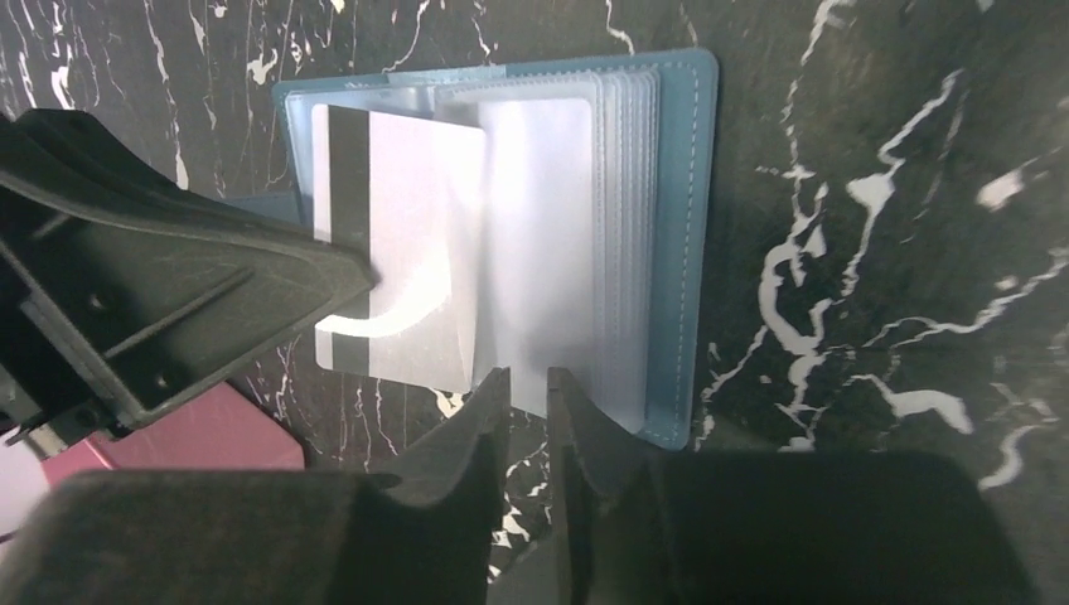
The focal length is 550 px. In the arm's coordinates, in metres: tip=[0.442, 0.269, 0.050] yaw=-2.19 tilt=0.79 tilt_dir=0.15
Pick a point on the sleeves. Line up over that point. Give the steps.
Sleeves: at (527, 378)
Going straight down, the gripper lands at: (533, 356)
Error right in the image ≈ -0.003 m
Error up in the image ≈ -0.008 m
Image right, in the arm's axes = (cos(yaw), sin(yaw)) = (cos(-2.19), sin(-2.19)) = (-0.580, -0.814)
Image up, in the arm's axes = (-sin(yaw), cos(yaw)) = (0.814, -0.580)
Move = error right * image right + error up * image up = -0.003 * (-0.580, -0.814) + (-0.008) * (0.814, -0.580) = (-0.005, 0.007) m
Target = tip + move = (0.442, 0.269) + (-0.005, 0.007) = (0.437, 0.276) m
Distance to move = sqrt((-0.005)^2 + 0.007^2) = 0.009 m
Lined up already (within 0.02 m)? 0.009 < 0.02, so yes
